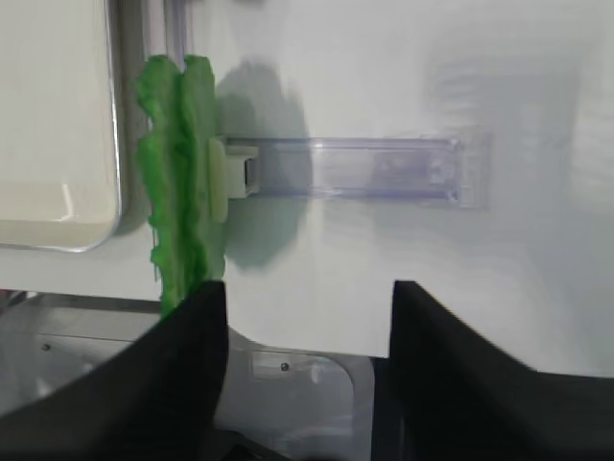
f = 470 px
Query: In three-dimensional space, how far apart are the lettuce at column 177, row 212 and the spot at pixel column 465, row 109? Tell me briefly.
Result: About 16.1 cm.
Query: how far away is the lettuce at column 177, row 212 from the camera in this shot
Answer in a sentence.
Result: It's about 17.5 cm away.
Query: Which sits closer to the camera, the spot at pixel column 558, row 117 or the spot at pixel column 429, row 379, in this frame? Answer in a sentence.
Result: The spot at pixel column 429, row 379 is closer.
Query: Tell which is farther away: the spot at pixel column 438, row 50 or the spot at pixel column 130, row 265. Answer in a sentence.
Result: The spot at pixel column 130, row 265 lies farther out.
Query: Work out how far the spot at pixel column 122, row 55 is from the camera's viewpoint. Answer in a sentence.
Result: It's roughly 26.9 cm from the lens.
Query: Let me check the distance from the spot at pixel column 558, row 117 to the spot at pixel column 122, row 55. Tell me briefly.
Result: About 24.0 cm apart.
Query: What distance separates the spot at pixel column 107, row 132 from the camera? Tell me briefly.
Result: Somewhere near 27.9 cm.
Query: What is the depth value of the spot at pixel column 465, row 109? Tell me briefly.
Result: 24.9 cm, roughly.
